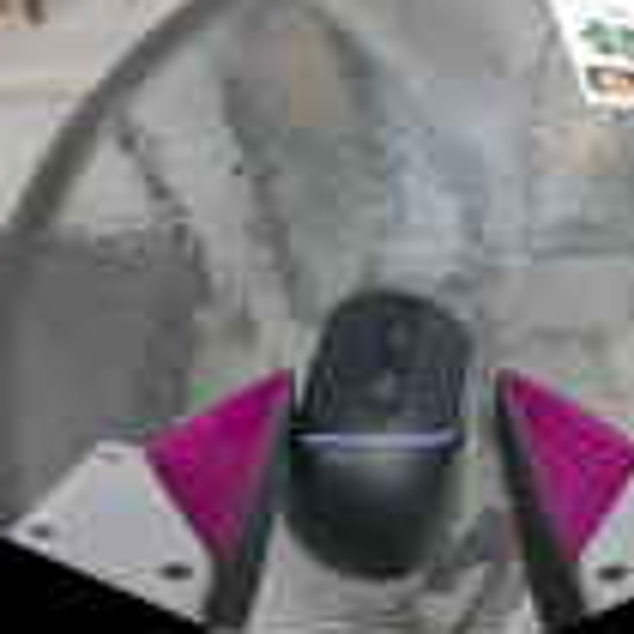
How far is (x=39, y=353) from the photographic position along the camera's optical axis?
0.804 ft

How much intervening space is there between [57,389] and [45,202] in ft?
0.41

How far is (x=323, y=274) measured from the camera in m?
0.25

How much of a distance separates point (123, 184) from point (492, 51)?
0.26 meters

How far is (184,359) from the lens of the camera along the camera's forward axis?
0.24m

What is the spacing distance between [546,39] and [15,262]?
15.13 inches

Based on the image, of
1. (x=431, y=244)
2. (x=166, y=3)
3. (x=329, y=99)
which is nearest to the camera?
(x=431, y=244)

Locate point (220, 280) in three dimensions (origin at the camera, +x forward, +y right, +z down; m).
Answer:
(0.253, -0.047, -0.016)

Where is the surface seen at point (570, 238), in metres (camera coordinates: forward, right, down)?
(0.237, 0.124, -0.034)

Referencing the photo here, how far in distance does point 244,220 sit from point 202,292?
46mm

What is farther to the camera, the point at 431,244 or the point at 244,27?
the point at 244,27

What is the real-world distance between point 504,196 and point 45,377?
0.825ft

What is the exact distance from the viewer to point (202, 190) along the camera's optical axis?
0.28m

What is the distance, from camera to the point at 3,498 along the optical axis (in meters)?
0.21

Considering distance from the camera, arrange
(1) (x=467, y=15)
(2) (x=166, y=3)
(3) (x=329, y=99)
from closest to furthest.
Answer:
(3) (x=329, y=99) → (1) (x=467, y=15) → (2) (x=166, y=3)

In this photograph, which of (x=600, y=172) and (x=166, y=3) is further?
(x=166, y=3)

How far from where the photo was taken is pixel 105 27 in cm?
180.0

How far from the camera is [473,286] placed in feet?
0.77

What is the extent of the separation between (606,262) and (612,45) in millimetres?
200

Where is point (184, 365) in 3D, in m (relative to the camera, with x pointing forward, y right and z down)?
(0.235, -0.060, 0.024)

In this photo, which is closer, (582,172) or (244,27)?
(582,172)

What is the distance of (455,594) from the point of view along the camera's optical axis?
17.5 centimetres

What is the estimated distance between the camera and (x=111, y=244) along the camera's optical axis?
27.2 cm
